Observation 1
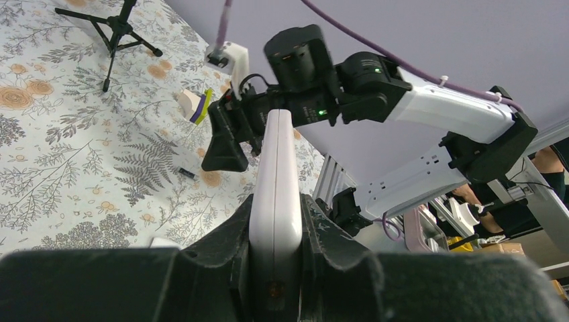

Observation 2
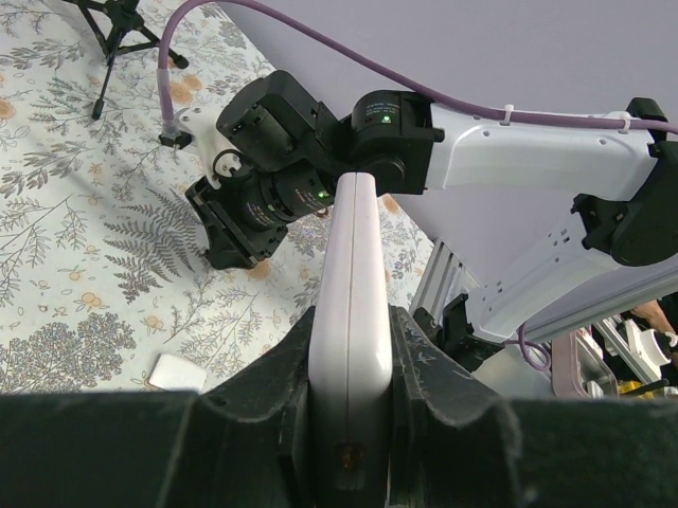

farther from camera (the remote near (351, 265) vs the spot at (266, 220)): The spot at (266, 220)
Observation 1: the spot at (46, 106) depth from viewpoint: 43 centimetres
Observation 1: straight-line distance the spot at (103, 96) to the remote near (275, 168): 52 centimetres
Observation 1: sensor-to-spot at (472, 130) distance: 40 centimetres
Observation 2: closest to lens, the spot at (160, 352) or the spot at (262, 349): The spot at (262, 349)
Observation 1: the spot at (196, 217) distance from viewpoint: 50 centimetres
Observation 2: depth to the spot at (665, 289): 72 centimetres
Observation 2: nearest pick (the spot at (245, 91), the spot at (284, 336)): The spot at (284, 336)
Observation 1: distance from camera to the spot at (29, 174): 37 centimetres
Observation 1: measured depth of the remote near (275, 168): 12 centimetres
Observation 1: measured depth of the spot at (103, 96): 50 centimetres
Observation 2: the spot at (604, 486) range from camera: 3 centimetres
